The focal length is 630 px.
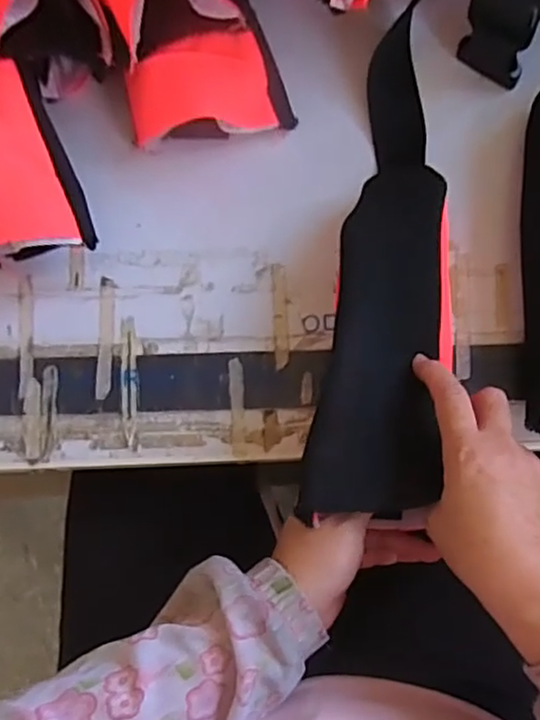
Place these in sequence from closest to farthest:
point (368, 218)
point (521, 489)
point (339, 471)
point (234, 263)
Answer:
point (521, 489) < point (339, 471) < point (368, 218) < point (234, 263)

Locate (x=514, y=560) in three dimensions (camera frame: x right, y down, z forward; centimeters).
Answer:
(12.9, 10.6, 30.6)

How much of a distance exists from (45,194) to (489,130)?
0.964ft

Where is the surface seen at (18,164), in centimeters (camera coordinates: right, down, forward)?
(-14.5, -10.9, 44.2)

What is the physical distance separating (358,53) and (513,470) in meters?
0.319

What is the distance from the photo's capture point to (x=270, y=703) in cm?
34.7

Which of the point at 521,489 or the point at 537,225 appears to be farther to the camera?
the point at 537,225

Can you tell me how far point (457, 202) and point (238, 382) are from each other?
0.193 m

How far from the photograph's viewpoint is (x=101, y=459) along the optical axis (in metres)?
0.444

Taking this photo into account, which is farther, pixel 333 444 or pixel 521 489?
pixel 333 444

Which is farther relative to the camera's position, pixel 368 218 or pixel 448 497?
pixel 368 218

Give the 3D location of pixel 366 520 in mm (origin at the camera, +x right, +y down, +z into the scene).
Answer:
(60, 101, 379)

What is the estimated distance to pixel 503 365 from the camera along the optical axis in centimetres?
41.7

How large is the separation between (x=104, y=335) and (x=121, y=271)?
46 mm

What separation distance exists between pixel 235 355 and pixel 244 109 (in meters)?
0.163

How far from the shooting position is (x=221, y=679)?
33.1 cm

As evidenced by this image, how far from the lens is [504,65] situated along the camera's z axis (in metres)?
0.455

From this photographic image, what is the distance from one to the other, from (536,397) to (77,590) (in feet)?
1.217

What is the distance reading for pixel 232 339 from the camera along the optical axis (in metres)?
0.450

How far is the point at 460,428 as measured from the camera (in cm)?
34.5

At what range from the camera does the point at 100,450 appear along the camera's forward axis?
444 mm

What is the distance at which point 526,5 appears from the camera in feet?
1.383

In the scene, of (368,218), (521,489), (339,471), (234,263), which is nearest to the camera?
(521,489)
